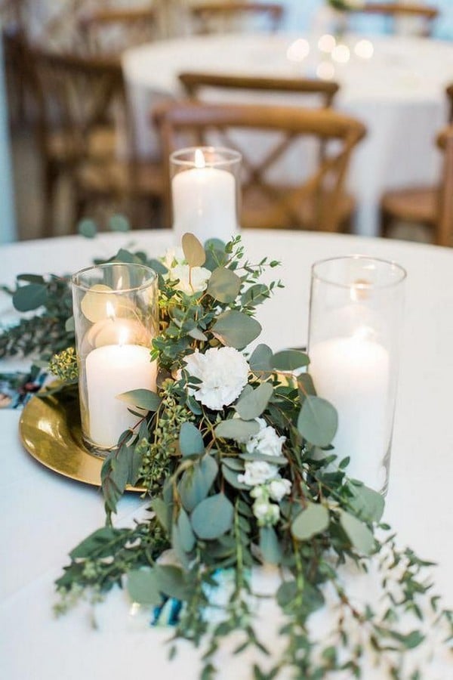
Q: Not the length, the width: how wide is the white flower cluster at (265, 475)?
(a) 41 millimeters
(b) 89 millimeters
(c) 60 millimeters
A: a
Q: How long is the white pillar candle at (356, 402), as best you can tell?
(a) 77 millimeters
(b) 130 millimeters
A: b
Q: 80 millimeters: is the white pillar candle at (356, 402) wider than that?
(a) Yes
(b) No
A: b
Q: Does the short glass hurricane vase at (358, 357) have a width larger than 37 millimeters?
(a) No
(b) Yes
A: b
Q: What's the distance to the white flower cluster at (265, 475) from the camera position?
(a) 641 millimeters
(b) 1048 millimeters
A: b
Q: Which is farther from the spot the photo was taken from, the white pillar candle at (356, 402) or the blurred candle in background at (204, 193)?
(a) the blurred candle in background
(b) the white pillar candle
A: a
Q: Does the blurred candle in background at (204, 193) stretch wider than 200 millimeters?
(a) Yes
(b) No
A: b
